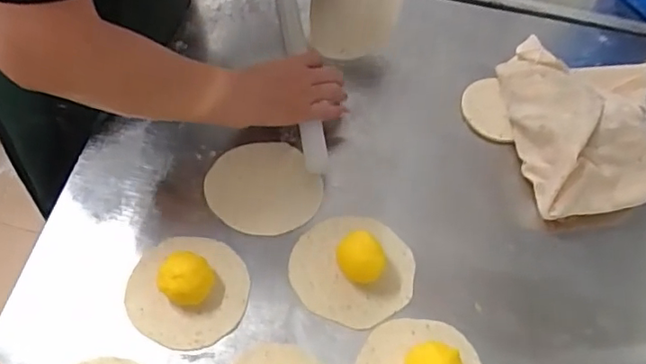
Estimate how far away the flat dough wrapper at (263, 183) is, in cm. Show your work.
Edges: (203, 189), (323, 189)
True span ≈ 13.8 cm
Apparent span = 323 - 203 = 120 px
Focal length ≈ 550 px
Depth = focal length * true span / apparent span = 550 * 13.8 / 120 = 63.2 cm
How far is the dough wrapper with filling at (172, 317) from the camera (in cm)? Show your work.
Edges: (124, 295), (249, 295)
True span ≈ 12.8 cm
Apparent span = 249 - 124 = 125 px
Depth = focal length * true span / apparent span = 550 * 12.8 / 125 = 56.3 cm
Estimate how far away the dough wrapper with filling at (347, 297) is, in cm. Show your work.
Edges: (288, 272), (414, 272)
True span ≈ 13.2 cm
Apparent span = 414 - 288 = 126 px
Depth = focal length * true span / apparent span = 550 * 13.2 / 126 = 57.6 cm
